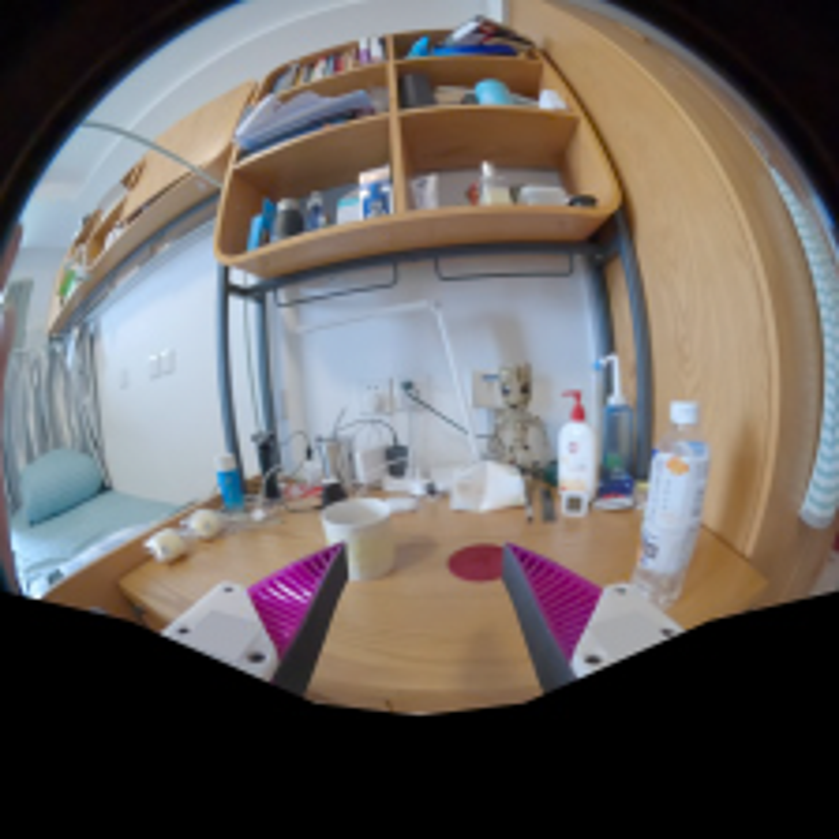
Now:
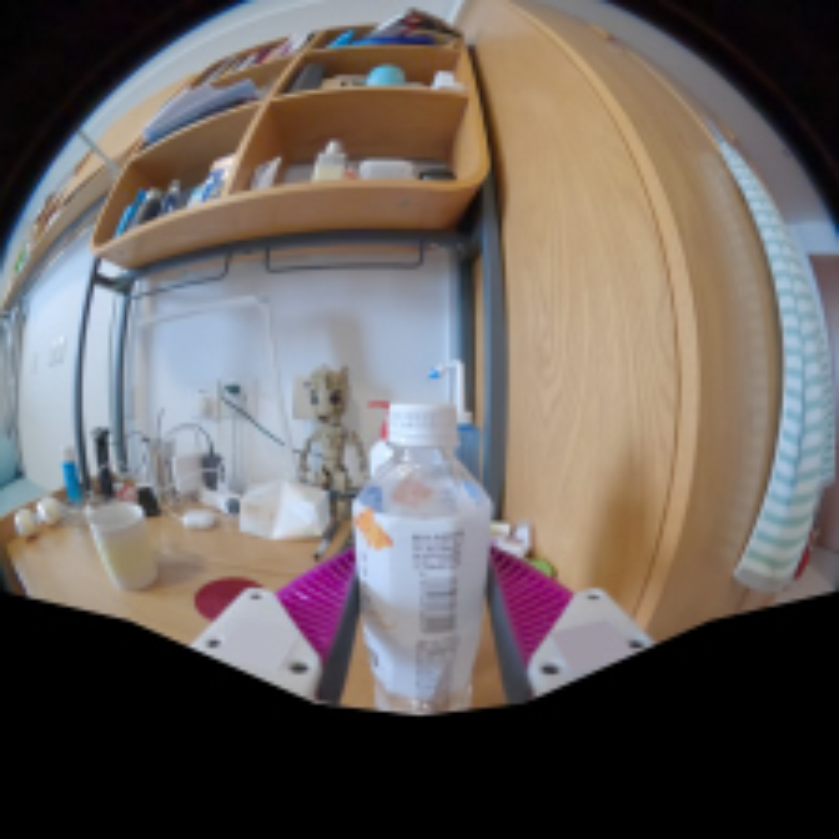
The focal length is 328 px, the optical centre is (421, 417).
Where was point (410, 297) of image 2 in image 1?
[556, 298]
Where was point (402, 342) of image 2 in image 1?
[555, 337]
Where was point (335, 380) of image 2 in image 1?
[523, 373]
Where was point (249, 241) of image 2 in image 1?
[414, 252]
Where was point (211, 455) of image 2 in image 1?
[395, 446]
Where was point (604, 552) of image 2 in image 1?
[731, 490]
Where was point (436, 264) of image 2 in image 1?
[572, 267]
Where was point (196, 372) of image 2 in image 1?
[363, 373]
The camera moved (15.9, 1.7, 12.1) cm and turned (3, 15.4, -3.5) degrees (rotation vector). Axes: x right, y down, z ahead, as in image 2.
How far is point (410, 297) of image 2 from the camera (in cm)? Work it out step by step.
Same point in image 1: (556, 298)
Lens distortion: too large to triangulate
Depth by eye ≈ 63.7 cm
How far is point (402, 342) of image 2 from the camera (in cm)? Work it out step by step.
Same point in image 1: (555, 337)
Lens distortion: too large to triangulate
Depth by eye ≈ 64.1 cm
